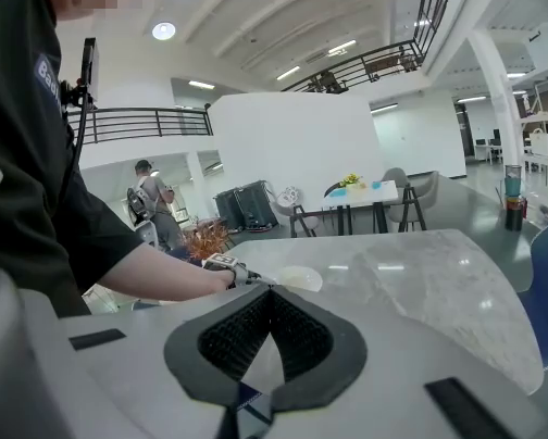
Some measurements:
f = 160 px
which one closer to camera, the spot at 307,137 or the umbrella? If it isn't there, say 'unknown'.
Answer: unknown
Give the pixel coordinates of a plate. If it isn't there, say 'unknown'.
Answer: 296,278
